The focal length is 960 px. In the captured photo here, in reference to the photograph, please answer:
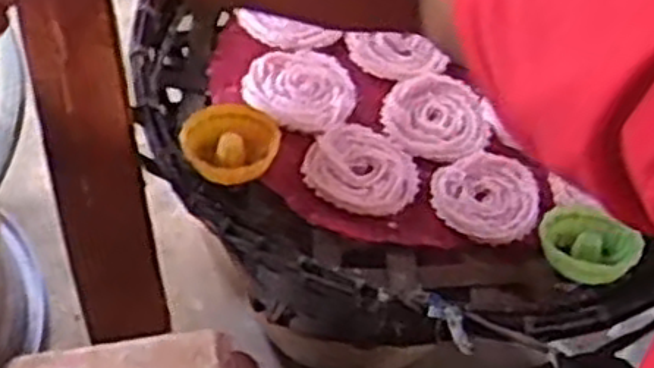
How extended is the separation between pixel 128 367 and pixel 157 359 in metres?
0.016

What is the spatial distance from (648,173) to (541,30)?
2.55 inches

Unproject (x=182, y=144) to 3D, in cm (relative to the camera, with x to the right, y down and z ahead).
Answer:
(-9.3, -2.5, 62.0)

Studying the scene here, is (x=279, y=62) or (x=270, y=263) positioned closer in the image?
(x=270, y=263)

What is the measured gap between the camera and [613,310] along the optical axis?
0.576 metres

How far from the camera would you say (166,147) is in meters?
0.613

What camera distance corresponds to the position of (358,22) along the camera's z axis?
0.454 m

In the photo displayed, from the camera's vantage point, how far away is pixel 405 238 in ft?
1.997

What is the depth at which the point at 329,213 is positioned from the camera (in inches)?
24.14

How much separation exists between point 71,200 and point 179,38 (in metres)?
0.140

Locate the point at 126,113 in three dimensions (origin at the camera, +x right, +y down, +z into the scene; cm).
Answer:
(-12.9, -4.6, 62.4)

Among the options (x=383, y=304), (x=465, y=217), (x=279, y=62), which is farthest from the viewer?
(x=279, y=62)

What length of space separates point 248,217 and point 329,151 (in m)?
0.078

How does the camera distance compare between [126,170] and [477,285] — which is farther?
[126,170]

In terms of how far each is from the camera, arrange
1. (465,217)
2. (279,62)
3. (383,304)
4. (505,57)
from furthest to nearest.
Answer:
(279,62), (465,217), (383,304), (505,57)

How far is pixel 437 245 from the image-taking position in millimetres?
613

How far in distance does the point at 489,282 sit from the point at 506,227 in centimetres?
4.7

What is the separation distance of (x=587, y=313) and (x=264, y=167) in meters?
0.219

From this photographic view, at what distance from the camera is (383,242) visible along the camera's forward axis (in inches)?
23.78

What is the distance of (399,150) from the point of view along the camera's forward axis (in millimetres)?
657

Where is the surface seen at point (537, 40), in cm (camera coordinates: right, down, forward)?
(7.2, -4.9, 33.1)

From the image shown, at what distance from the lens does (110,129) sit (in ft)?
2.065

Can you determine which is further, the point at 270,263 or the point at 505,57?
the point at 270,263
